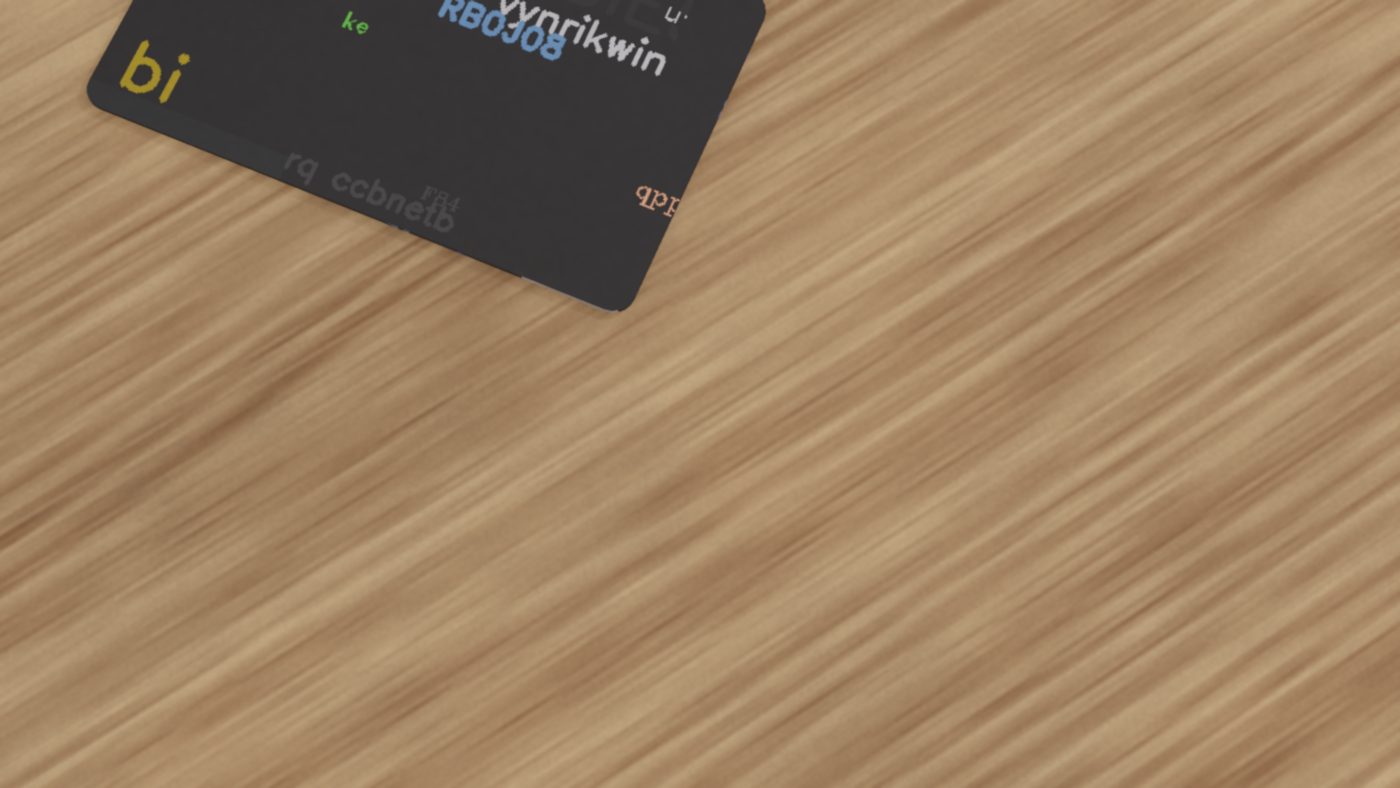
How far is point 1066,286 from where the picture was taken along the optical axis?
38.3cm

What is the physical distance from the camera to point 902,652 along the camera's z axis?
365 millimetres

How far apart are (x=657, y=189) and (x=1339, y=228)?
97mm

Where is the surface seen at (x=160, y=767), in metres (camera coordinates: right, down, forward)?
(-0.072, 0.050, 0.360)

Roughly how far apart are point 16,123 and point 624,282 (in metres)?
0.091

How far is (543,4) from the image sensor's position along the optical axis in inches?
15.59

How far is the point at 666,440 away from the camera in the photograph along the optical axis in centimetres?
37.5

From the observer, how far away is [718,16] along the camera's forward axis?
15.56 inches

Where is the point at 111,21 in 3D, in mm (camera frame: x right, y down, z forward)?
(-86, -54, 396)

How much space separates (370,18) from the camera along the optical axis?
395mm

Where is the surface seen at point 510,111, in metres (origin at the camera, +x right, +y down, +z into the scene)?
(-0.027, -0.041, 0.390)

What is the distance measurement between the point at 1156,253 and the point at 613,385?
7.9 cm

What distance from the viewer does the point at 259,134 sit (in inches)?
15.32

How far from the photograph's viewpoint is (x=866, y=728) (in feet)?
1.188

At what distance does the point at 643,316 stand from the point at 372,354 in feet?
0.126

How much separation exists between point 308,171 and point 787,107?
6.9 centimetres

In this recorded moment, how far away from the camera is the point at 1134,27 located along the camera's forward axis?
396mm

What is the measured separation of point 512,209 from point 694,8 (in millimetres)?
41
